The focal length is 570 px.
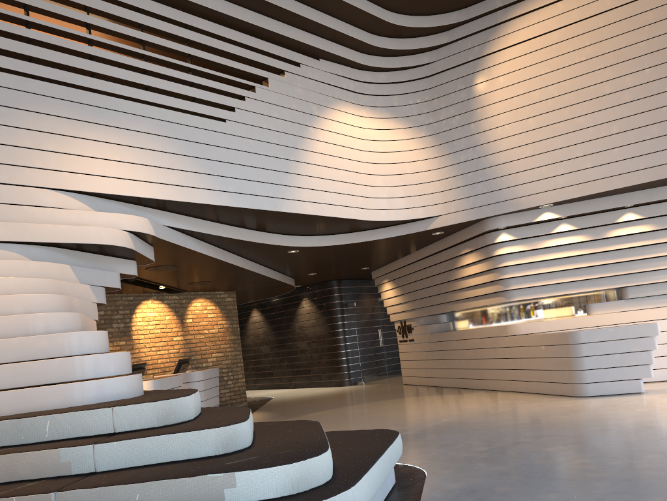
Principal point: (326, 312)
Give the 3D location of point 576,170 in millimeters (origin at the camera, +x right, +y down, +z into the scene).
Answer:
(3394, -1927, 7797)

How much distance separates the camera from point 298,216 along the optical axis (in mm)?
7792

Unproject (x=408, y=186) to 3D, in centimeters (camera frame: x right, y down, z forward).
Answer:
(126, -196, 891)

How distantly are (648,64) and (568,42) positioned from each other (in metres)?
1.08

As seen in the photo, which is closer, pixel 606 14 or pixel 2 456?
pixel 2 456

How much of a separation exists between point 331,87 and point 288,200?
6.94ft

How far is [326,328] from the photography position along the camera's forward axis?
14714mm

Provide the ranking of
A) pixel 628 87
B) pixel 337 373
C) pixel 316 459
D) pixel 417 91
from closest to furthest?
pixel 316 459, pixel 628 87, pixel 417 91, pixel 337 373

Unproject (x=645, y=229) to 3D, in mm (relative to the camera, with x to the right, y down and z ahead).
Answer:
(4486, -1162, 8077)

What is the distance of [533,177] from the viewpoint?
8103 mm

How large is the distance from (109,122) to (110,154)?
0.35 m

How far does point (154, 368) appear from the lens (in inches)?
445

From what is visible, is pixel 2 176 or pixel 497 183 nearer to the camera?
pixel 2 176

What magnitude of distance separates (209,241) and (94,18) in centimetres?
292

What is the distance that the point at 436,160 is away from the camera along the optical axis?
8.85m

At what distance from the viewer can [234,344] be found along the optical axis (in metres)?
12.7

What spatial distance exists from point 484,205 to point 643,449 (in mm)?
4709

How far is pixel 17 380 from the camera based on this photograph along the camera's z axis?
13.0 ft

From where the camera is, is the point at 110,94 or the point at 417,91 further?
the point at 417,91

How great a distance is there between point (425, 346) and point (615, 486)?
8.19 m

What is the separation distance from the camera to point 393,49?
28.5 ft

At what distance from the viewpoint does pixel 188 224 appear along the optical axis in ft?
23.0

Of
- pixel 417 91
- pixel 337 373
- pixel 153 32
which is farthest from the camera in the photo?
pixel 337 373
